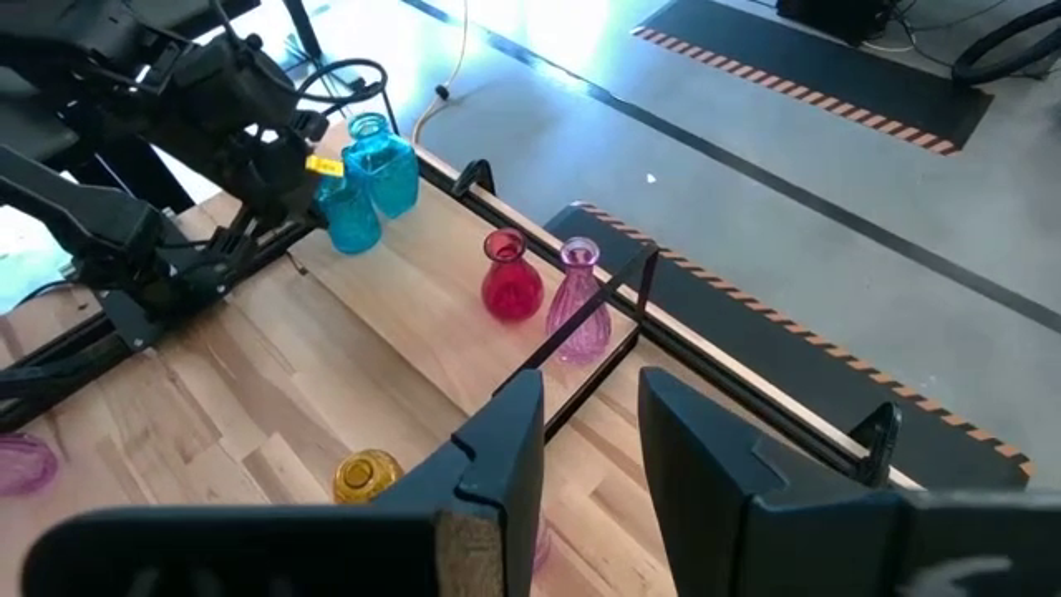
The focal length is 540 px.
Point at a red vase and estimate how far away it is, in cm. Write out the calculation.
Position in the image: (514, 291)
Opposite edges: (486, 275), (539, 275)
Apparent size = 539 - 486 = 53 px
Physical size ~ 5.6 cm
Distance = focal length * physical size / apparent size = 540 * 5.6 / 53 = 57.1 cm
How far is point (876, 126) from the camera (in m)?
2.133
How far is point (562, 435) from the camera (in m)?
0.569
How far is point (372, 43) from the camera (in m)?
2.683
